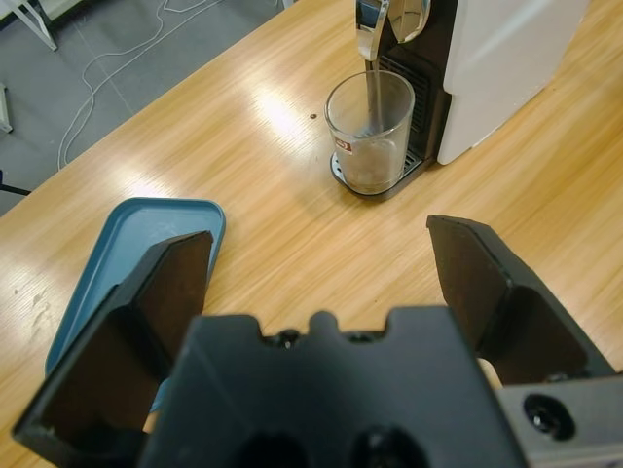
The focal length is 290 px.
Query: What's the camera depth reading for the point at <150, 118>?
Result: 45.8 centimetres
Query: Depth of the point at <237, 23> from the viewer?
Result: 186.0 centimetres
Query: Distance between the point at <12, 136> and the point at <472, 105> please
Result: 289.5 centimetres
